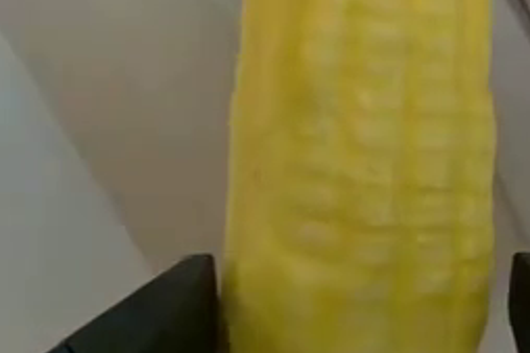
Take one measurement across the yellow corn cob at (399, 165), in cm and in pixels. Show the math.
Actual size ≈ 3.7 cm
Endpoints: (229, 163), (492, 167)
Size in pixels = √((492 - 229)² + (167 - 163)²) = 263 px
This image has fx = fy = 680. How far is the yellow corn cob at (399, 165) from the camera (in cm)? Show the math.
Distance from the camera = focal length · actual size / size in pixels = 680 · 3.7 / 263 = 9.6 cm
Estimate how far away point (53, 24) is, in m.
0.116
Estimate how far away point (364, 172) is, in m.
0.088
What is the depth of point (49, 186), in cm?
12.1
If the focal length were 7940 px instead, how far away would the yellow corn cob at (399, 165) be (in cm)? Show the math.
Distance from the camera = focal length · actual size / size in pixels = 7940 · 3.7 / 263 = 111.7 cm
